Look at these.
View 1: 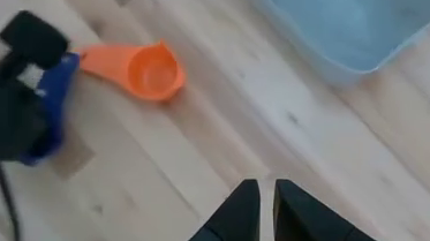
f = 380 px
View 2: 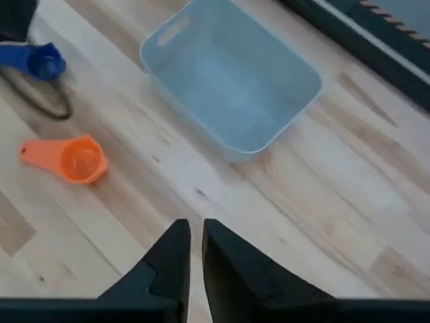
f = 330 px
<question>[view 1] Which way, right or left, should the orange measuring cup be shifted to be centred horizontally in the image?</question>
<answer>Right.</answer>
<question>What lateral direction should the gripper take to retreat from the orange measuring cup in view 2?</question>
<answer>Right.</answer>
